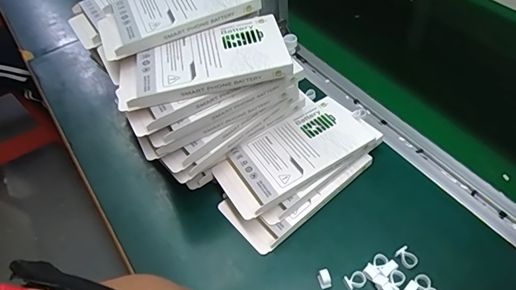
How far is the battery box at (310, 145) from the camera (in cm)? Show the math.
Opposite edges: (245, 182), (350, 112)
Actual size ≈ 12.7 cm
Size in pixels = sqrt((350 - 245)^2 + (182 - 112)^2) = 126 px
Focal length ≈ 390 px
Distance = focal length * actual size / size in pixels = 390 * 12.7 / 126 = 39.3 cm
